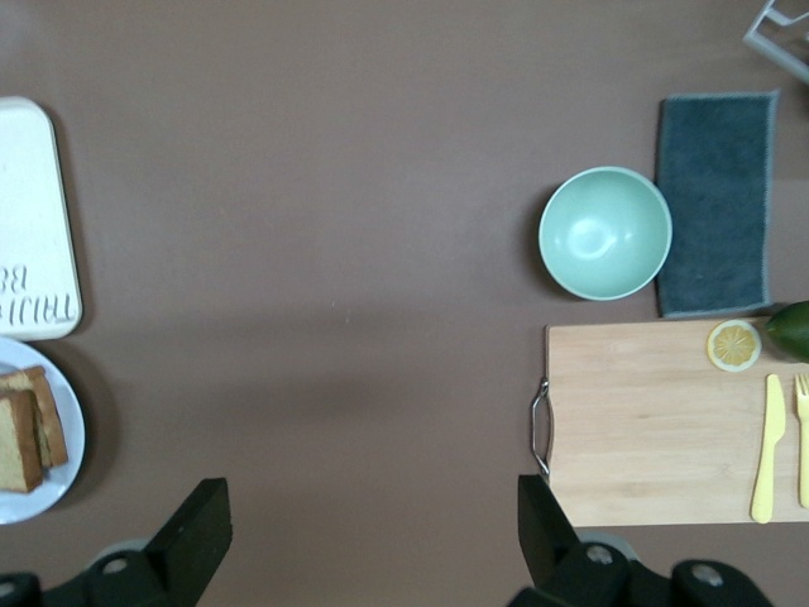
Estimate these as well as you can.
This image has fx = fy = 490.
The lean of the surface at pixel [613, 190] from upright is 50 degrees.
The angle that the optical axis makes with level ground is 85 degrees.
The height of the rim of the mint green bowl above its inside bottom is 1.5 in.
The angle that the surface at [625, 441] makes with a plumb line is 89 degrees.
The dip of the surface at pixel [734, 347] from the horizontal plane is 2 degrees.
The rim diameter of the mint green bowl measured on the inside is 4.9 in.
